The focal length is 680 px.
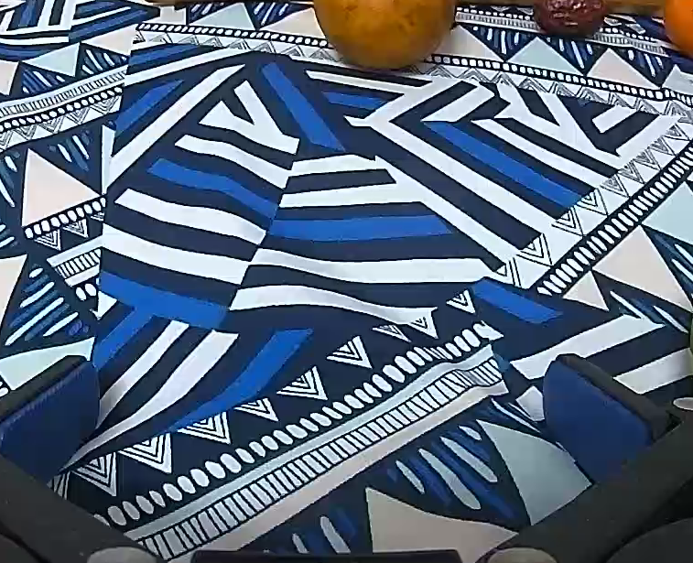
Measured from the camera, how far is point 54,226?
0.626 feet

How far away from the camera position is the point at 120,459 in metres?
0.141

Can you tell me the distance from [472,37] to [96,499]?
0.225 m

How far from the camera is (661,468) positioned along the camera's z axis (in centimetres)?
8.0

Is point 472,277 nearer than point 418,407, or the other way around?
point 418,407

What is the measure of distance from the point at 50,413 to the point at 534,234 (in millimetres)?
137

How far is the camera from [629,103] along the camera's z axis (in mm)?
235

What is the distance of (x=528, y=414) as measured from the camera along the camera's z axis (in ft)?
0.493

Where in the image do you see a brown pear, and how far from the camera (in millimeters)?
(384,1), 218 millimeters

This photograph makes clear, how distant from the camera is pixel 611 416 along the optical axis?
0.112 m

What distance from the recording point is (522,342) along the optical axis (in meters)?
0.167

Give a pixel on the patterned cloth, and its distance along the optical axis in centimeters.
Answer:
(293, 210), 19.6 centimeters

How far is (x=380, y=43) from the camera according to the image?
226mm

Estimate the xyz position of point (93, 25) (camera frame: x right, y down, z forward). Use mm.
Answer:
(-117, -116, 283)

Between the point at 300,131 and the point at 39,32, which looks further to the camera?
the point at 39,32

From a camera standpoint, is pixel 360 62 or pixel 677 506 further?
pixel 360 62

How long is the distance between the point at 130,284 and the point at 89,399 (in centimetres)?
5.1

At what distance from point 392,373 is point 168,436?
0.174ft

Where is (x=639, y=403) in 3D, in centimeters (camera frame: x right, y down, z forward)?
(4.9, 2.1, 10.6)
